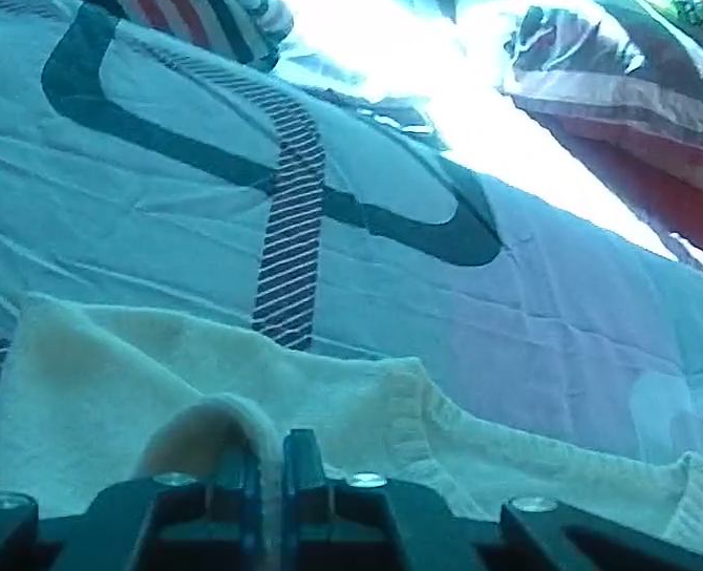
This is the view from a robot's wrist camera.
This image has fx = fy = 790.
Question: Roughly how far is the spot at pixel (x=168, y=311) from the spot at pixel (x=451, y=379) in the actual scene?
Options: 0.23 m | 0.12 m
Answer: 0.12 m

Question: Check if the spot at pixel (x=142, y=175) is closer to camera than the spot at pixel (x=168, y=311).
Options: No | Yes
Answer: No

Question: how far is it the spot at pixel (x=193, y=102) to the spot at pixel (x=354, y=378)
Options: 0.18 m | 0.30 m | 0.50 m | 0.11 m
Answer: 0.18 m

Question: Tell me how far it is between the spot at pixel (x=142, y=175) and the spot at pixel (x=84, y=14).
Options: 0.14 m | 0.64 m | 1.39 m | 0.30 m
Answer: 0.14 m

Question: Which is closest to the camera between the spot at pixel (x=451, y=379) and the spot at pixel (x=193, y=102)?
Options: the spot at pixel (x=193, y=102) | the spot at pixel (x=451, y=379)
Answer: the spot at pixel (x=451, y=379)

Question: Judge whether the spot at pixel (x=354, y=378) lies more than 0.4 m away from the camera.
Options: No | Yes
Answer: No

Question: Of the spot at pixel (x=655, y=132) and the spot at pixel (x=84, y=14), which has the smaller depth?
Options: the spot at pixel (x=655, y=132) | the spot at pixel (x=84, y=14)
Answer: the spot at pixel (x=84, y=14)

